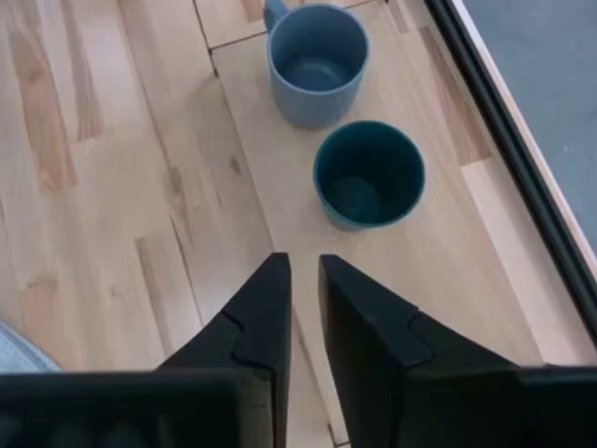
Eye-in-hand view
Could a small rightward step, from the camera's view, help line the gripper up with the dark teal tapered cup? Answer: yes
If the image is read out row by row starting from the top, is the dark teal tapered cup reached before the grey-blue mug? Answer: no
